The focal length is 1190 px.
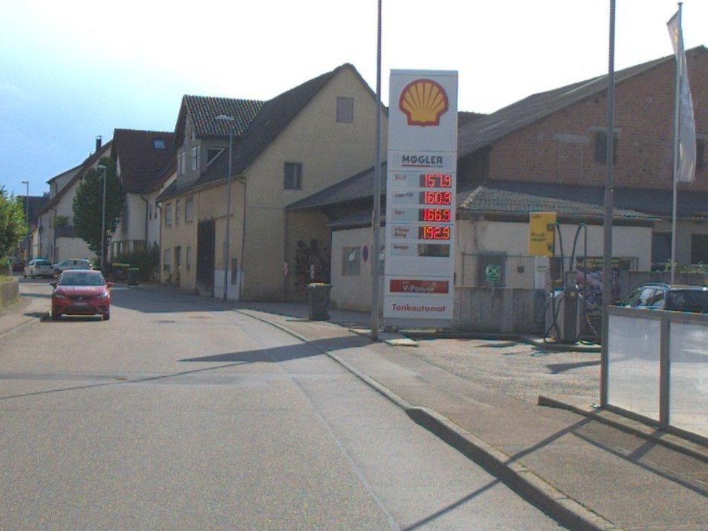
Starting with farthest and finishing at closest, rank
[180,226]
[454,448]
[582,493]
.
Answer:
[180,226] → [454,448] → [582,493]

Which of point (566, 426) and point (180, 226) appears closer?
point (566, 426)

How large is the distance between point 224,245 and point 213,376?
41.8 metres

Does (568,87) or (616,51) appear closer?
(616,51)

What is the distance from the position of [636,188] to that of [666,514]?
41769mm

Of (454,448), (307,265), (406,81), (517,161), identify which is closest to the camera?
(454,448)

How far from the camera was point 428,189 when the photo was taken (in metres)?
29.4

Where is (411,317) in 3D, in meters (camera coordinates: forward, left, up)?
(29.37, -1.40, -1.21)

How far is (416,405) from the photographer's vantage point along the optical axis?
543 inches

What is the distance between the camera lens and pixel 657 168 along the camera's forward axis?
48.3 meters

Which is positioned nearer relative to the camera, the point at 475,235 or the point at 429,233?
the point at 429,233

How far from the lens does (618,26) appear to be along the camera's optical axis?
1243cm

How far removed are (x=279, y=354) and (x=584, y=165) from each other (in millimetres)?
27165

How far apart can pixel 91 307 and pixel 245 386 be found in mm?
19056

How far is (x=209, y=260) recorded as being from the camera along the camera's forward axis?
205ft

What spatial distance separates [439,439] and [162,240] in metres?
65.7

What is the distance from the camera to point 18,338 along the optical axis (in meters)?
26.8

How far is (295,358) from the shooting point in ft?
71.1

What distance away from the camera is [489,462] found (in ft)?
31.9

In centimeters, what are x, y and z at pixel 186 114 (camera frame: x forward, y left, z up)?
(6959, 989, 848)

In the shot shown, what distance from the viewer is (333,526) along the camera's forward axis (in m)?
7.33

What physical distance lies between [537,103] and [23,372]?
4135 centimetres

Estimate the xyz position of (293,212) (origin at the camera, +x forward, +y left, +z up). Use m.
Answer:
(56.42, 2.89, 2.43)
